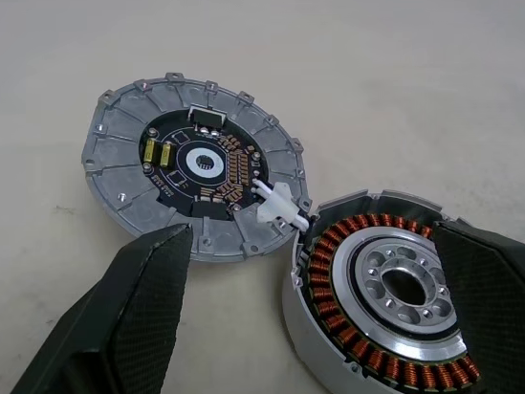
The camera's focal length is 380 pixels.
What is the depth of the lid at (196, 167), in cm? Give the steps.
True size ≈ 8.3 cm
Endpoints: (89, 133), (310, 205)
Apparent size = sqrt((310 - 89)^2 + (205 - 133)^2) = 232 px
Distance = focal length * true size / apparent size = 380 * 8.3 / 232 = 13.6 cm
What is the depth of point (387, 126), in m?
0.24
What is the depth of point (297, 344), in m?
0.13
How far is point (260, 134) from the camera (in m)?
0.16
